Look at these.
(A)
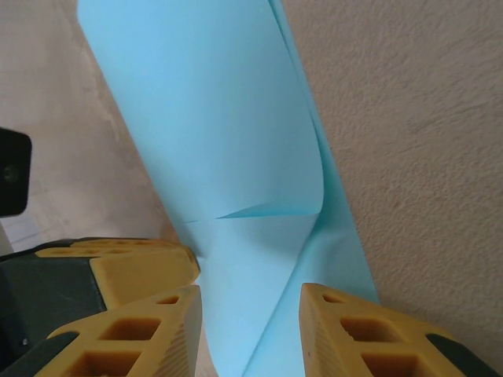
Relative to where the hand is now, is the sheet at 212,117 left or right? left
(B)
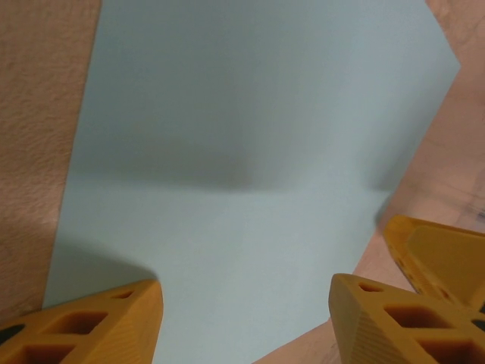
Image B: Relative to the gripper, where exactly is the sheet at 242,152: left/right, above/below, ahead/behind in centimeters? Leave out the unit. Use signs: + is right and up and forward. [0.0, 4.0, 1.6]
